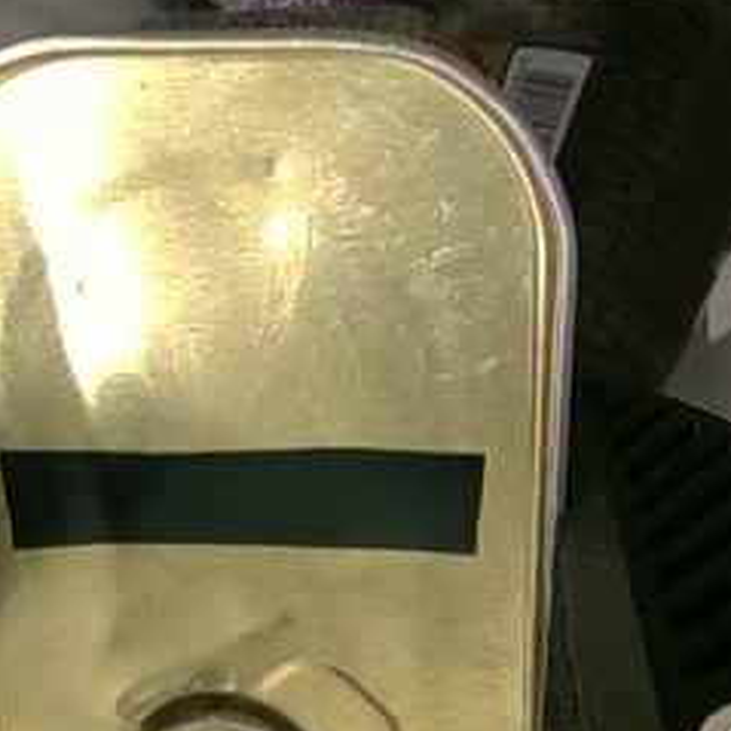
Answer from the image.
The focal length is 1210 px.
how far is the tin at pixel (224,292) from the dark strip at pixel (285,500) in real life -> About 1.8 cm
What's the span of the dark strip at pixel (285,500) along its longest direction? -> About 4.0 cm
